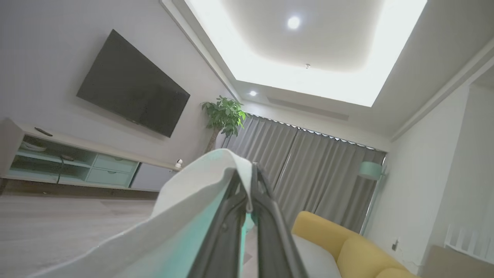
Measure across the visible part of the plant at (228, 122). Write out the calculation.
True span ≈ 64.3 cm
Opposite edges: (206, 124), (242, 122)
Span in pixels = √((242 - 206)² + (124 - 122)²) = 36 px
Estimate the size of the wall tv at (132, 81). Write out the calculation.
True span ≈ 115.8 cm
Opposite edges: (93, 62), (184, 107)
Span in pixels = √((184 - 93)² + (107 - 62)²) = 102 px
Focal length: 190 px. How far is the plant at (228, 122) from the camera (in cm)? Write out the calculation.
Distance = focal length · true span / span in pixels = 190 · 64.3 / 36 = 339.4 cm
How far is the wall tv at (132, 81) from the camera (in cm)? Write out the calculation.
Distance = focal length · true span / span in pixels = 190 · 115.8 / 102 = 215.7 cm
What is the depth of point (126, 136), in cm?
223.8
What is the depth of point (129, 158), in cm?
199.4
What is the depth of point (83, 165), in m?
1.671
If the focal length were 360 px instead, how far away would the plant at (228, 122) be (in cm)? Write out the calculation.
Distance = focal length · true span / span in pixels = 360 · 64.3 / 36 = 643.0 cm
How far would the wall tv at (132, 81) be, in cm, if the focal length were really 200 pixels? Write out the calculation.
Distance = focal length · true span / span in pixels = 200 · 115.8 / 102 = 227.1 cm
